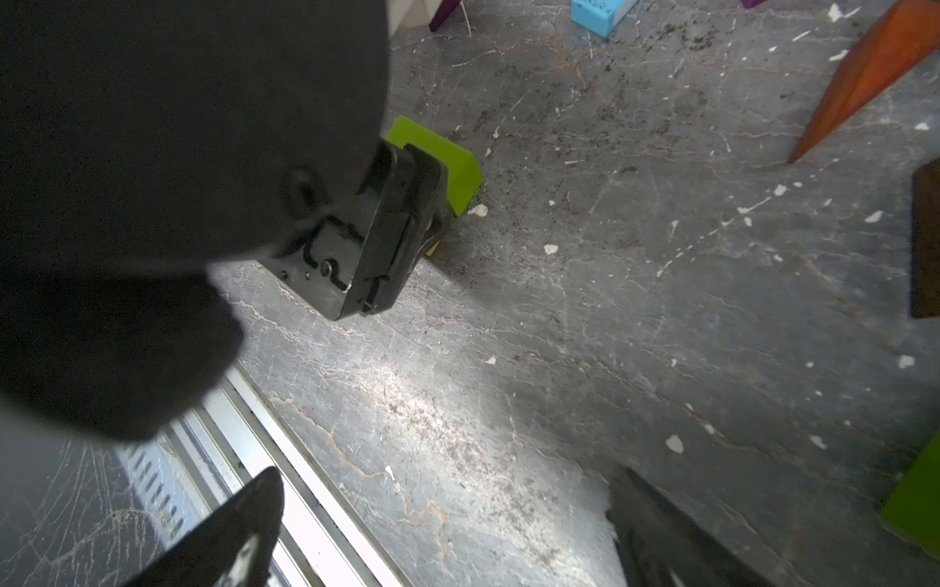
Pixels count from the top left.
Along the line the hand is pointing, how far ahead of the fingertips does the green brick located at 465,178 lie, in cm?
14.3 cm more.
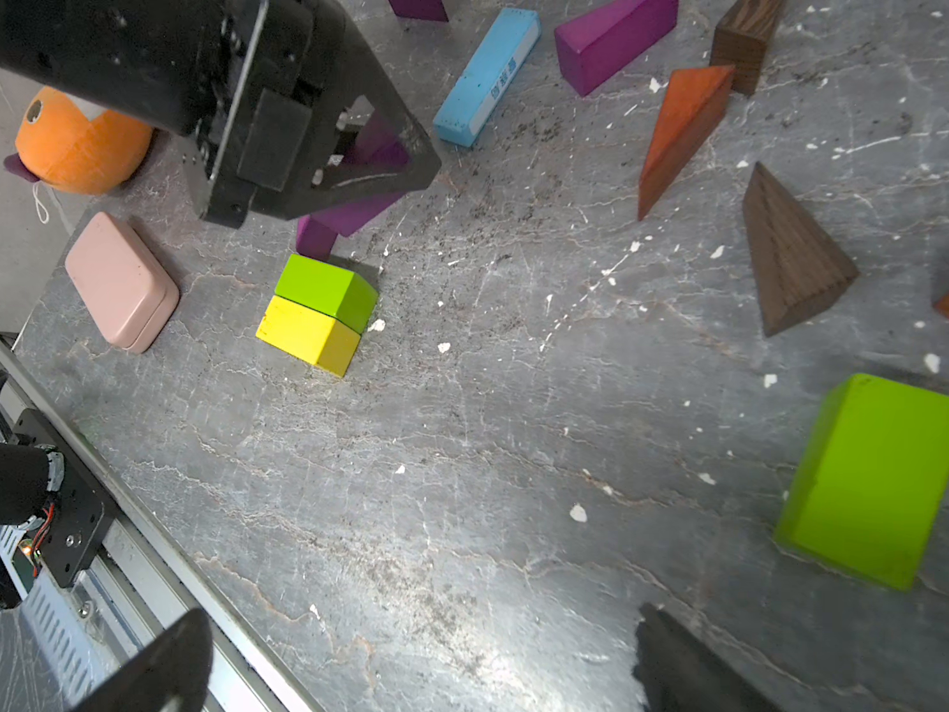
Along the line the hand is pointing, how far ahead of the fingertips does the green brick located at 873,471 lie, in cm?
5.3 cm more.
